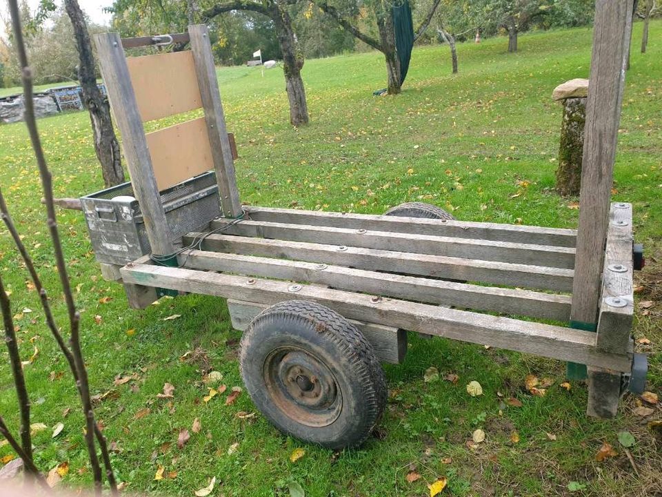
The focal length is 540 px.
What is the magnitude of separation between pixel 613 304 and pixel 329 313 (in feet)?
4.27

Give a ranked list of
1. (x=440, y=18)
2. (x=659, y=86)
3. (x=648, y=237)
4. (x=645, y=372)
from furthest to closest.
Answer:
(x=440, y=18), (x=659, y=86), (x=648, y=237), (x=645, y=372)

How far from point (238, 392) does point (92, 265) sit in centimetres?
329

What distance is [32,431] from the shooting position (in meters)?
3.53

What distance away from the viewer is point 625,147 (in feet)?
26.4

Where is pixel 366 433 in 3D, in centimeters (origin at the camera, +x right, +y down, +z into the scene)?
(19, 97, 282)

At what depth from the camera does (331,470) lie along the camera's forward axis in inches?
114

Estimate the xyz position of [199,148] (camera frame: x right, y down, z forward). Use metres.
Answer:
(-1.04, -0.79, 4.23)

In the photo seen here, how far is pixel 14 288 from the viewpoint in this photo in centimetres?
566

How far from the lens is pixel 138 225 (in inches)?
153

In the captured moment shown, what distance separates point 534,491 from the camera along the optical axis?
8.61ft

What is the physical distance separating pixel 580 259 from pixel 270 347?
1595 mm

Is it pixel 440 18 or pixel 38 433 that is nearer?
pixel 38 433

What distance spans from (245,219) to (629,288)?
300 cm

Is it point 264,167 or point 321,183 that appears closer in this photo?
point 321,183

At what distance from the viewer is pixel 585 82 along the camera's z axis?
5773 mm

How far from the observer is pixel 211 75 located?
4.03m

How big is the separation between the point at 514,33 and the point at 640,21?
9.48 m

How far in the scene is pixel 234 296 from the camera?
3260 millimetres

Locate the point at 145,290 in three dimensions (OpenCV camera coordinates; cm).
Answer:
(-134, 31, 389)

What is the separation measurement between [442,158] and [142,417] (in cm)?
660

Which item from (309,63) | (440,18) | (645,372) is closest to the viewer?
(645,372)

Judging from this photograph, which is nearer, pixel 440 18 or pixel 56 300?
pixel 56 300
